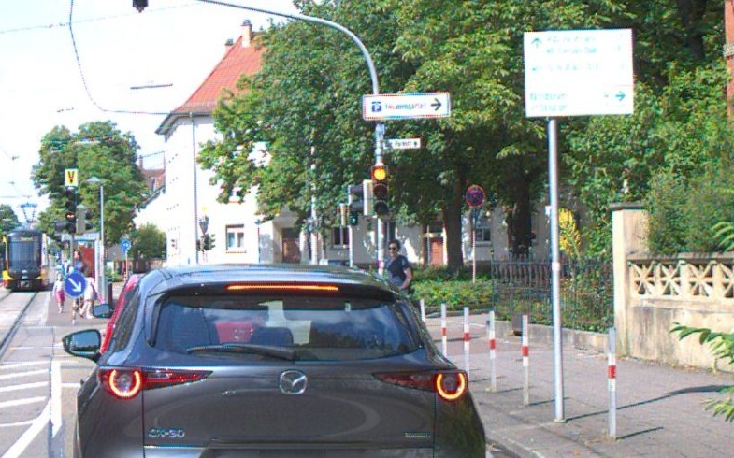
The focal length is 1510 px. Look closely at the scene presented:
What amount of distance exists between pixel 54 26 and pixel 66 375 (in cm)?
1013

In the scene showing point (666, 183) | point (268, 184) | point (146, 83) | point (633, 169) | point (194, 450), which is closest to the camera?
point (194, 450)

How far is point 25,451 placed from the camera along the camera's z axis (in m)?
12.5

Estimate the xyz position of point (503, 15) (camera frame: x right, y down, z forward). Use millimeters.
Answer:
(2903, -4366, 33036)

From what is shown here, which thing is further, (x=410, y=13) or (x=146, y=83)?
(x=146, y=83)

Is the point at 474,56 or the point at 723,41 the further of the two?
the point at 723,41

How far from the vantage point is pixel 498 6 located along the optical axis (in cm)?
3322

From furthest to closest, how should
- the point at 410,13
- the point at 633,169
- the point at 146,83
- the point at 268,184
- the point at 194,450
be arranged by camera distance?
1. the point at 268,184
2. the point at 146,83
3. the point at 410,13
4. the point at 633,169
5. the point at 194,450

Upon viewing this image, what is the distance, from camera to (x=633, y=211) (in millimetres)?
21455

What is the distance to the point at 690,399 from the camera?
51.2 ft

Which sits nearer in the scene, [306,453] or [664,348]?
[306,453]

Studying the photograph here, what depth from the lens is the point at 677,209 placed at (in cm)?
1978

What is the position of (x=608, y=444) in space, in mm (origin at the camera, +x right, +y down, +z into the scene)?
(1960, 1689, 12648)

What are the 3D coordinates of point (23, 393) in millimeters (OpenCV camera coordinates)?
(-4093, 1877, 17713)

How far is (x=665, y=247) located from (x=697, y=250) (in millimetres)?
988

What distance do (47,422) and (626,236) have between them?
9.67m

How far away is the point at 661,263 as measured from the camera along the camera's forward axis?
20413 mm

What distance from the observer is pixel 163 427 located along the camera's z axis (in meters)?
6.00

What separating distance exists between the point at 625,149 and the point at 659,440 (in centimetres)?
965

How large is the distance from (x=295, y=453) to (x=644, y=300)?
15.4 metres

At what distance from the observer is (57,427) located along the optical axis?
46.9 feet

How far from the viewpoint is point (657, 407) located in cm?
1501

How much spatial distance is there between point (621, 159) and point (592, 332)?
2.49 meters
